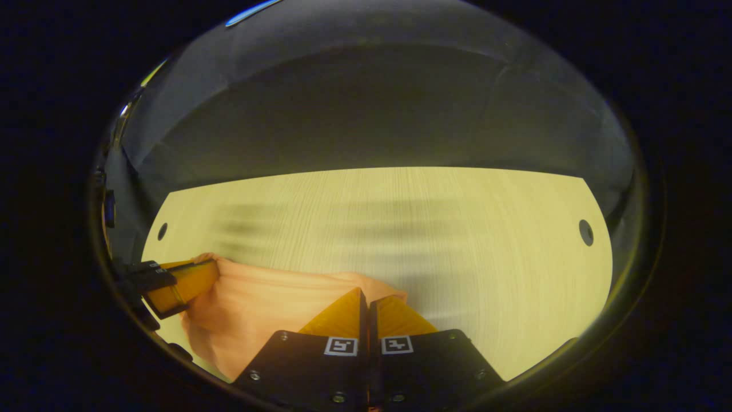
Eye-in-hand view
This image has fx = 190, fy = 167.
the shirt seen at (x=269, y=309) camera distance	14 centimeters.
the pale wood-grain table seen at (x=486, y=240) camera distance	17 centimeters.
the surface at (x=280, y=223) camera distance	22 centimeters.
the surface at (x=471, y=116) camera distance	18 centimeters.
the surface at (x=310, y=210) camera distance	23 centimeters.
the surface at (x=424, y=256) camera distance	17 centimeters.
